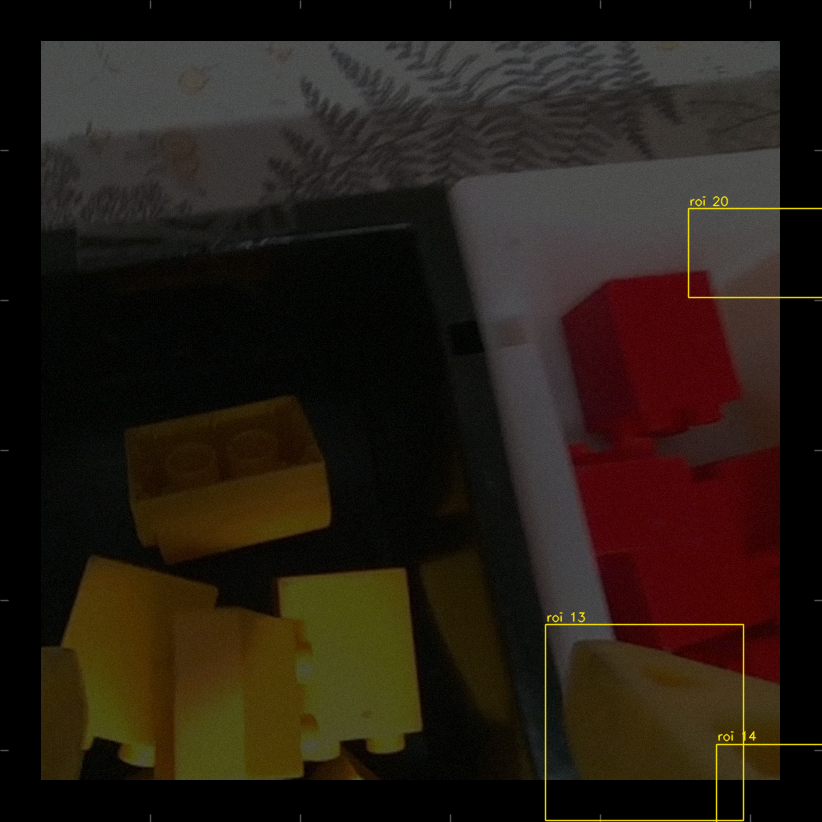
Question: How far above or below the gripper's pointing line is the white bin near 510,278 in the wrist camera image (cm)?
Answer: Up by 3.0 cm.

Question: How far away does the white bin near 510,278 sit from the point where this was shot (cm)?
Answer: 15.2 cm.

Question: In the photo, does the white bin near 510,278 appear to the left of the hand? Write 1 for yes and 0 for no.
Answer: 0

